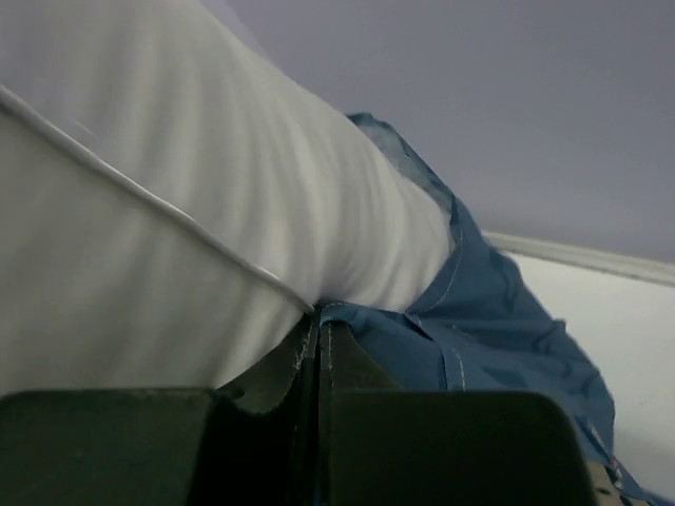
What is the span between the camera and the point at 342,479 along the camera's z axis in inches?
1.19

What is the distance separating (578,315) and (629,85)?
38.2 cm

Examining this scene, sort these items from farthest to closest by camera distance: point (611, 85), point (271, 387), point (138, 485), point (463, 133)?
point (463, 133) → point (611, 85) → point (271, 387) → point (138, 485)

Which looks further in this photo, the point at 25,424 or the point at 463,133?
the point at 463,133

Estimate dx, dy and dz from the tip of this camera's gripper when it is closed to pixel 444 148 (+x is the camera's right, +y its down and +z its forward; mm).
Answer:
(187, -198, 547)

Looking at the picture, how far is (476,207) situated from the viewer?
779 mm

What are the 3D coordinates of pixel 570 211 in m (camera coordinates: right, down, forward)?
(0.365, -0.068, 0.644)

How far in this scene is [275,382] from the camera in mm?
80

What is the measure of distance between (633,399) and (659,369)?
2.18 inches

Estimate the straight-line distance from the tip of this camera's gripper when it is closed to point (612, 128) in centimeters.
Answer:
50.4

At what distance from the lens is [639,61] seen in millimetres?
412

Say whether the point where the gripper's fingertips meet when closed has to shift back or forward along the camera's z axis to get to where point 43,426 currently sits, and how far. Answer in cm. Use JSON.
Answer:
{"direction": "back", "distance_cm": 11.6}

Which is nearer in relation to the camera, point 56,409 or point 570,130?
point 56,409

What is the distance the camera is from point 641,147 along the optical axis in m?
0.483

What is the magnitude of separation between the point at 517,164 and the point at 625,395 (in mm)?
361

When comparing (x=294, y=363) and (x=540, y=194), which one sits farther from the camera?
(x=540, y=194)

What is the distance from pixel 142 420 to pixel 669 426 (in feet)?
2.272

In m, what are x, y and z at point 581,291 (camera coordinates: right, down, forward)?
(0.419, 0.061, 0.704)

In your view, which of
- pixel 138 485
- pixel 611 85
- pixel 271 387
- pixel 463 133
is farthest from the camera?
pixel 463 133

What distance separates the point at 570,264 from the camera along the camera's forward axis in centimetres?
74.1

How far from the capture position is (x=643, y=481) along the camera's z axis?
0.507m

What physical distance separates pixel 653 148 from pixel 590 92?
100mm

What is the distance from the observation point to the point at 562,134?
537 mm

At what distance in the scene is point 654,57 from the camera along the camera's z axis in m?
0.402

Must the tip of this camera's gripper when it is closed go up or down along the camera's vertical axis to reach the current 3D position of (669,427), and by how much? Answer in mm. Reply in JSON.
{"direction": "down", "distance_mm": 200}

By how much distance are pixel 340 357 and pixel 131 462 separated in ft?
0.212

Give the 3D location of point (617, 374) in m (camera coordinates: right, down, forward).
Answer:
(0.408, 0.172, 0.595)
